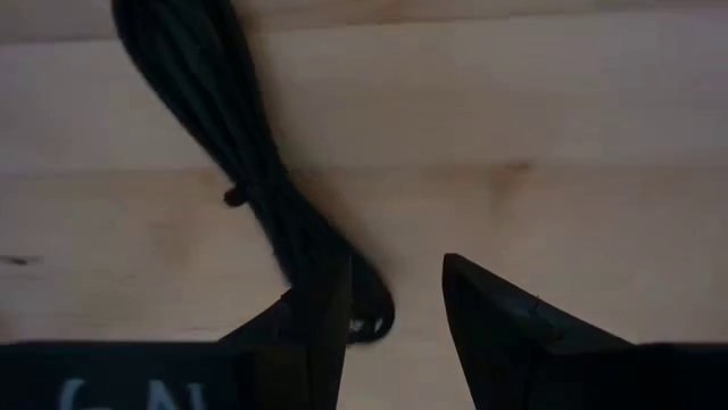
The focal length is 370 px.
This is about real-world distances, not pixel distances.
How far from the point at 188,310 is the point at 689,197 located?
232 mm

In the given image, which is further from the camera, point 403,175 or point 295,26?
point 403,175

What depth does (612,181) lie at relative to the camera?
5.52 inches

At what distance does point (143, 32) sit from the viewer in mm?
123

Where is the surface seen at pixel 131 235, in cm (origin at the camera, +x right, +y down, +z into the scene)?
(-11.2, 1.3, 17.4)

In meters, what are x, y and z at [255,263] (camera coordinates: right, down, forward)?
(-0.053, 0.026, 0.174)

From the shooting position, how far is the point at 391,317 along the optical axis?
0.18 m

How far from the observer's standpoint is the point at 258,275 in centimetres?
17.8

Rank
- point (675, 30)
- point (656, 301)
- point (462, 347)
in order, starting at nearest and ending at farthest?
point (462, 347)
point (675, 30)
point (656, 301)

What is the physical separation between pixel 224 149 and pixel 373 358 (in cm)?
13.0

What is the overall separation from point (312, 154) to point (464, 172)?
6.1 centimetres

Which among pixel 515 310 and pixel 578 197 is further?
pixel 578 197

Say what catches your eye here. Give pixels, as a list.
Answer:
- black cable (256, 194)

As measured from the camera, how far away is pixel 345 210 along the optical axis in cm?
15.7

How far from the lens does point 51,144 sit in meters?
0.16

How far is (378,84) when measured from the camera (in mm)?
133

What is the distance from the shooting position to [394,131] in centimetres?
14.0

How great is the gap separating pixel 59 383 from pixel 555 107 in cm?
14.5
